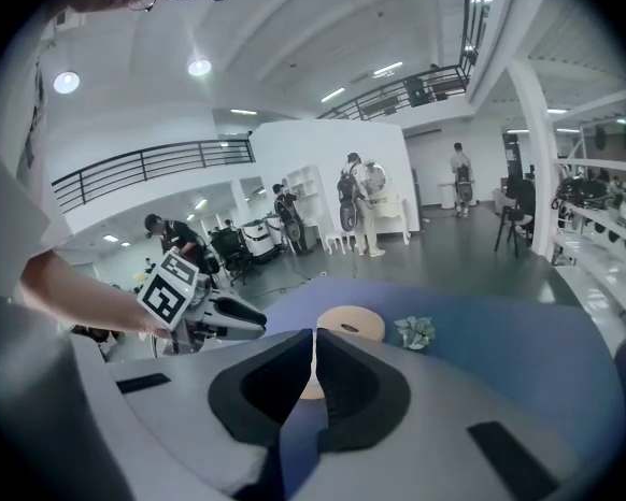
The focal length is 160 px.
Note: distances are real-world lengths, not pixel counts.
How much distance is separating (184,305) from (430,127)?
18.902ft

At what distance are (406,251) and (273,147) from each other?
13.027 ft

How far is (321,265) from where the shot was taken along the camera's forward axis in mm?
2913

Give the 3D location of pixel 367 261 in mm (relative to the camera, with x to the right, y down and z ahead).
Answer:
(877, 186, 2534)

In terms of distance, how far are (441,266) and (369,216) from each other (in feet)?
4.154

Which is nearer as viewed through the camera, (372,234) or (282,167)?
(372,234)

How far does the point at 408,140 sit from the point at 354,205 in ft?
12.200

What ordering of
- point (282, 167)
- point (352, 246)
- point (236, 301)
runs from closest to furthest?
1. point (236, 301)
2. point (352, 246)
3. point (282, 167)

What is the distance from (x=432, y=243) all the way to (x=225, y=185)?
16.496 feet

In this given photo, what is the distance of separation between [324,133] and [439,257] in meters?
3.210

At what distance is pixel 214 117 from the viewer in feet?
13.221

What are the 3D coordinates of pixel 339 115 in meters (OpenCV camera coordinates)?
(0.801, -4.212, 4.120)

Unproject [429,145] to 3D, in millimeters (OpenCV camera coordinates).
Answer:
(3394, -3056, 3576)

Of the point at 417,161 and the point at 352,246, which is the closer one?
the point at 352,246

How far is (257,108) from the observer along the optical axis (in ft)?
14.251

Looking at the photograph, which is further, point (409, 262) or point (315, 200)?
point (315, 200)

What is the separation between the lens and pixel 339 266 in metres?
2.681

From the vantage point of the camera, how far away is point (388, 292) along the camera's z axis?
0.600 meters

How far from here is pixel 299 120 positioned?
10.194ft

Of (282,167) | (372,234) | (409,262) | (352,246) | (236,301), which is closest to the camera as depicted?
(236,301)

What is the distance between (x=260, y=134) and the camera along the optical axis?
12.480ft

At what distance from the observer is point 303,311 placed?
0.653 metres

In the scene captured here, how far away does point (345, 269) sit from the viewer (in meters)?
2.514
